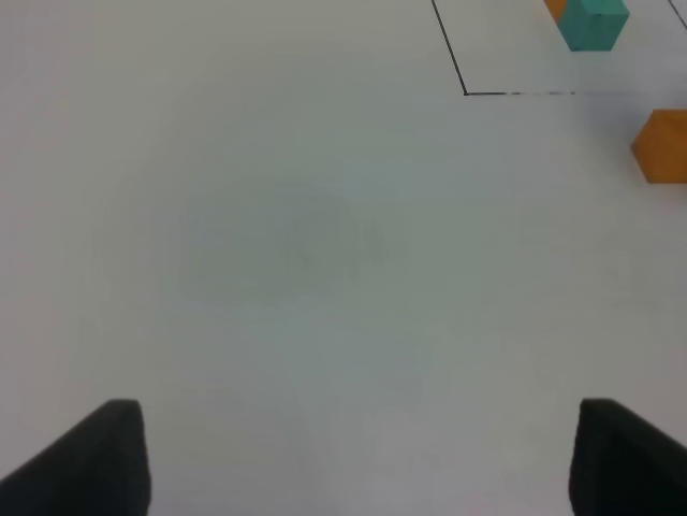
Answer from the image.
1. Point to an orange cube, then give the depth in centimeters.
(660, 146), 48.0cm
